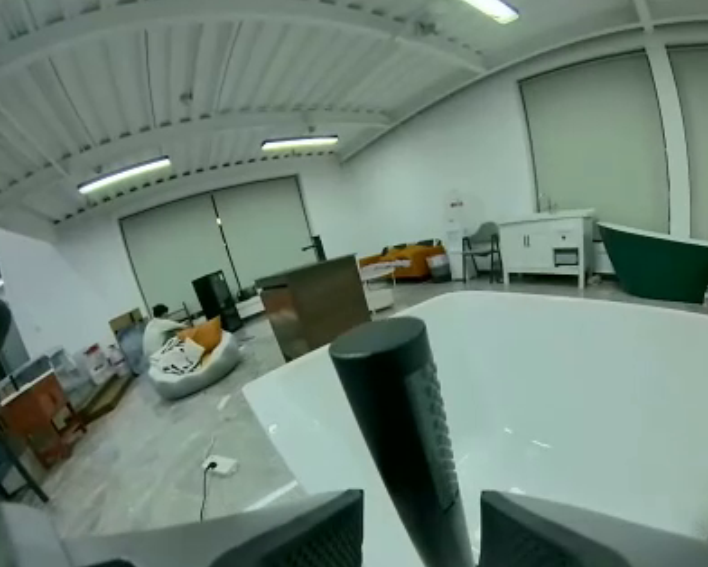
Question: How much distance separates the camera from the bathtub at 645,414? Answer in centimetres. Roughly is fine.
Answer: 35

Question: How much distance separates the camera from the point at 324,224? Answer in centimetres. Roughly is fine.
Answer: 611

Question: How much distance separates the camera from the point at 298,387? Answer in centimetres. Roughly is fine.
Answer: 52

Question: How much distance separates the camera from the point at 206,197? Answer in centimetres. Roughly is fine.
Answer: 518

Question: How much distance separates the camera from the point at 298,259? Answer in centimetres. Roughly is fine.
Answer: 593

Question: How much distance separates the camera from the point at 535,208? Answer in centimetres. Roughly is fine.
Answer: 305

